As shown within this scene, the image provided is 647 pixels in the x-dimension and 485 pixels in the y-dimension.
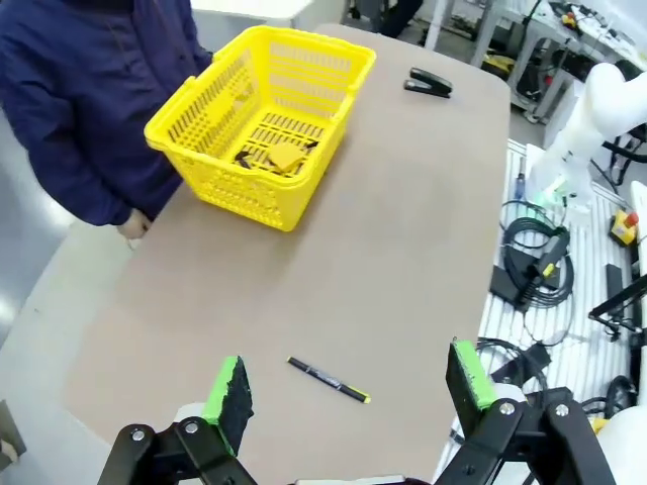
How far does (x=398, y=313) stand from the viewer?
567 millimetres

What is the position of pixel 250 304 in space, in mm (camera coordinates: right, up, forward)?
(-113, -93, 562)

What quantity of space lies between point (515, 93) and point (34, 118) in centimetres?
254.9

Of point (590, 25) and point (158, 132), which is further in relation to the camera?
point (590, 25)

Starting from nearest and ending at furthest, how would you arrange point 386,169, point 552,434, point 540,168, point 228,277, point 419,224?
1. point 552,434
2. point 228,277
3. point 419,224
4. point 386,169
5. point 540,168

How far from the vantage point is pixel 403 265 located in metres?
0.608

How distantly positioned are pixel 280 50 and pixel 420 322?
22.25 inches

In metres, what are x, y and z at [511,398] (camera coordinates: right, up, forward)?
(0.056, -0.046, 0.092)

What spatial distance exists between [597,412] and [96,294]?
6.185 ft

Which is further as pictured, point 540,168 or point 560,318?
point 540,168

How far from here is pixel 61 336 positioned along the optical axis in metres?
1.356

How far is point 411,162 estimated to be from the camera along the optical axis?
71.7 centimetres

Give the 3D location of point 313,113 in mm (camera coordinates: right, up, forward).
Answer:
(-18, 276, 733)

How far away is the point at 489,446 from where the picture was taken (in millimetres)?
75

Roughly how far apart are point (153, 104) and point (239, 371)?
0.647m

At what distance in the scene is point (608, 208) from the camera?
891 mm

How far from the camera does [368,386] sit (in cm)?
51.0

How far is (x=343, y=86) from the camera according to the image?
65.5 centimetres

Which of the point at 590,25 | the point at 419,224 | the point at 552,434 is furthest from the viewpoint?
the point at 590,25

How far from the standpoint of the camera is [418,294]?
22.96 inches

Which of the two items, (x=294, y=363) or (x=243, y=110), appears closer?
(x=294, y=363)

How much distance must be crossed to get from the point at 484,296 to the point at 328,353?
28.7 centimetres

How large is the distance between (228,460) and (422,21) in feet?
10.970
